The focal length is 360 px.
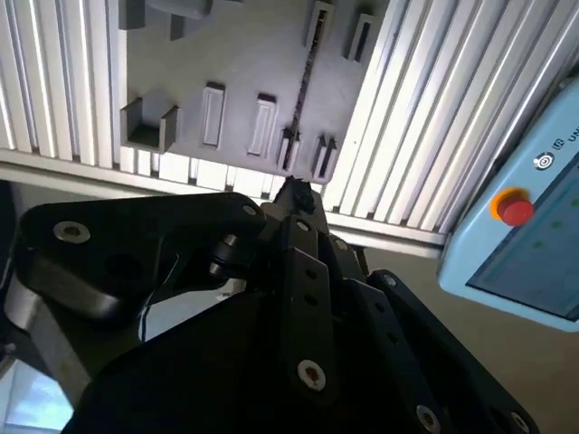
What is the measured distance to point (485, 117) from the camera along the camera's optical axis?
34.1 centimetres

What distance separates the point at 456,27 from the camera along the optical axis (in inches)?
11.86

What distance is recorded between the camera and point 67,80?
328mm

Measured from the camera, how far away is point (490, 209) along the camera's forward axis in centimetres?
35.7

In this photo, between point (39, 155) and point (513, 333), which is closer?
point (39, 155)

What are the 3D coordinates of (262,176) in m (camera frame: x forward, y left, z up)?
(0.376, 0.027, 0.041)

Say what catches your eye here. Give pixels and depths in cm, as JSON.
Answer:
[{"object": "grey holder plate", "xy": [227, 54], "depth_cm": 30.7}, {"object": "pale blue control pendant", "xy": [525, 245], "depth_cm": 38.3}]

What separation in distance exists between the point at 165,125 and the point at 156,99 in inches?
1.66

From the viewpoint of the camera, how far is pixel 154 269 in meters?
0.073

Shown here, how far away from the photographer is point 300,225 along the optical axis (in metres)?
0.121

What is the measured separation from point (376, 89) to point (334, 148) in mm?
67

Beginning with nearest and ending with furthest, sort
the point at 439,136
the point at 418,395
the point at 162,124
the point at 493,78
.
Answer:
the point at 418,395
the point at 162,124
the point at 493,78
the point at 439,136

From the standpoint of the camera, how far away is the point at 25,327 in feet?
0.231

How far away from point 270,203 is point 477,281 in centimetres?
36.3

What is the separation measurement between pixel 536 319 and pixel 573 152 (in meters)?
0.227

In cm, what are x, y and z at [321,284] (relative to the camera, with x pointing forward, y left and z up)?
(9.2, -0.8, -1.7)

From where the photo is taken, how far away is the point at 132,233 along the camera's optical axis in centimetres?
7.9
